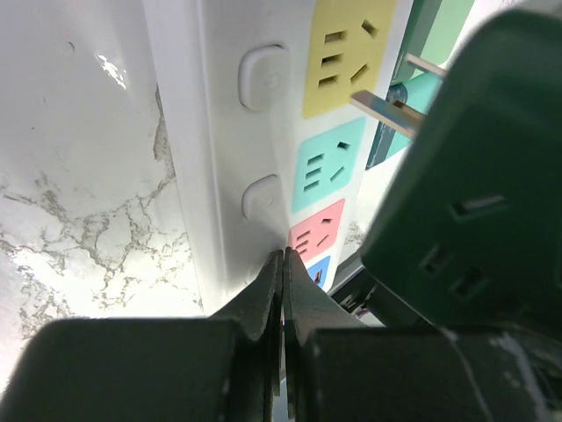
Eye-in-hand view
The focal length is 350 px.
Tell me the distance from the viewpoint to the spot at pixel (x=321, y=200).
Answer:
Approximately 0.144 metres.
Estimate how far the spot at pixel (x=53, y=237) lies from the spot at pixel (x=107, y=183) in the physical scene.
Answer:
Approximately 0.024 metres.
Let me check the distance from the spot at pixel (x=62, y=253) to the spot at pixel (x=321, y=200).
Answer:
Approximately 0.097 metres.
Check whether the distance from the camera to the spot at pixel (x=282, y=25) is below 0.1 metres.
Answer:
Yes.
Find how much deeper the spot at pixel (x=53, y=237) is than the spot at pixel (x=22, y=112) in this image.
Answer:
Approximately 0.025 metres.
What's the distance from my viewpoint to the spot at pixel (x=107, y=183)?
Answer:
Approximately 0.110 metres.
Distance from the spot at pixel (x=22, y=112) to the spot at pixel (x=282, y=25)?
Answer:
Approximately 0.067 metres.
